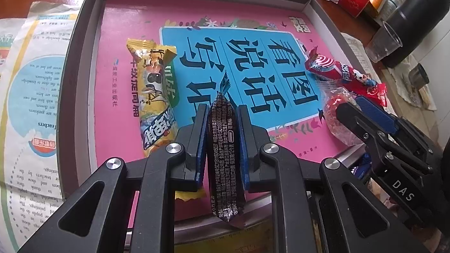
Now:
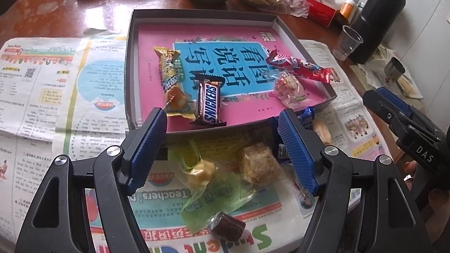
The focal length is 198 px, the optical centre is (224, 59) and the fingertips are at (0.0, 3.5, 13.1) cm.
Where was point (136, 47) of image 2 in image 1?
[98, 35]
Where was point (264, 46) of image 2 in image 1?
[298, 40]
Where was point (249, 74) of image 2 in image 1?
[284, 89]
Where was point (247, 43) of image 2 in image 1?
[276, 32]
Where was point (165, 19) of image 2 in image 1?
out of view
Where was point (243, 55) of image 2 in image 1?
[273, 53]
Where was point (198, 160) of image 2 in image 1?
out of view
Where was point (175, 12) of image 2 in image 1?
out of view
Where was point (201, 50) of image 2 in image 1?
[207, 42]
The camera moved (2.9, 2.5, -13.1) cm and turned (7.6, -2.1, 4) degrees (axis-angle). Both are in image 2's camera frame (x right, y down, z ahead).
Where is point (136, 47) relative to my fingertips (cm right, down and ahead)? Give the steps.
In image 1: (98, 35)
Lens distortion: too large to triangulate
Depth by eye ≈ 28.2 cm
Right of the camera ≈ -13.5 cm
Down from the camera ≈ -1.8 cm
From the fingertips = (right, down, depth) - fingertips = (-13.5, -1.8, 28.2) - (0.0, 3.5, 13.1) = (-13.5, -5.3, 15.1) cm
Would the fingertips close on that exact spot? no
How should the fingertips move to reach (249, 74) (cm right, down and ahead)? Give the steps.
In image 1: (284, 89)
Lens distortion: small
With the camera's turn undone = (284, 89) rotated by (-7.6, 2.1, -4) degrees = (297, 112)
Disparity in x = 297 - 249 = 48 px
Pixels from centre = 297 - 224 = 73 px
Depth = (focal length · move right - pixels from centre · move ahead) / disparity = (198 · 2.9 - 73 · (-13.1)) / 48 = (574.2 - (-956.3)) / 48 = 1530.5 / 48 = 31.9 cm
Right of the camera = (x - centre x) · depth / focal length = (249 - 224) · 31.9 / 198 = 4.0 cm
Down from the camera = (y - centre y) · depth / focal length = (74 - 59) · 31.9 / 198 = 2.4 cm
From the fingertips = (right, down, depth) - fingertips = (4.0, 2.4, 31.9) - (0.0, 3.5, 13.1) = (4.0, -1.1, 18.8) cm
Would the fingertips close on that exact spot? no
